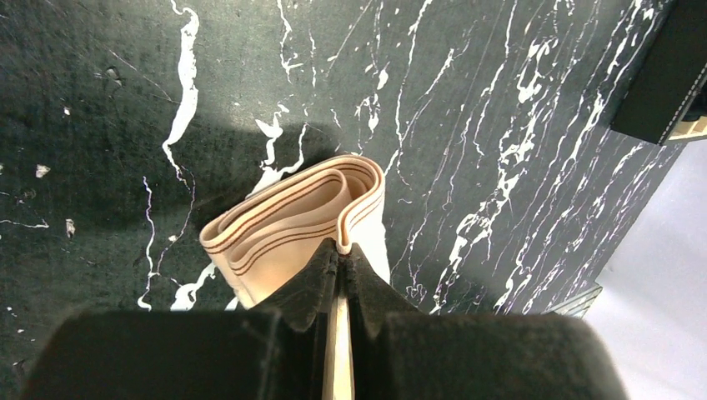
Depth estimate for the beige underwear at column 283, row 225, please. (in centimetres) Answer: about 15.5 centimetres
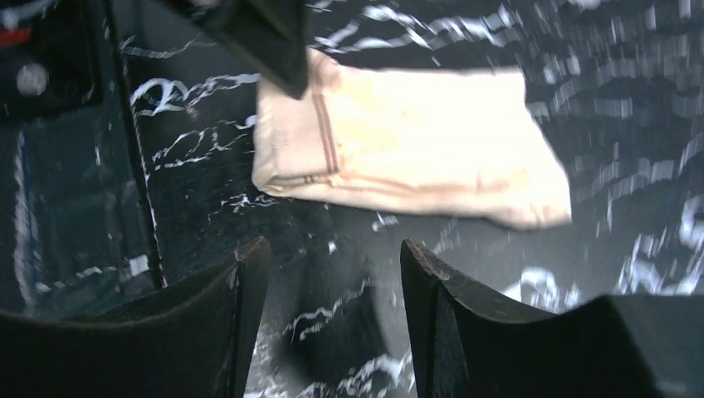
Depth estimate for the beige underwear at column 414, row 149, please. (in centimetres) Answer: about 21.8 centimetres
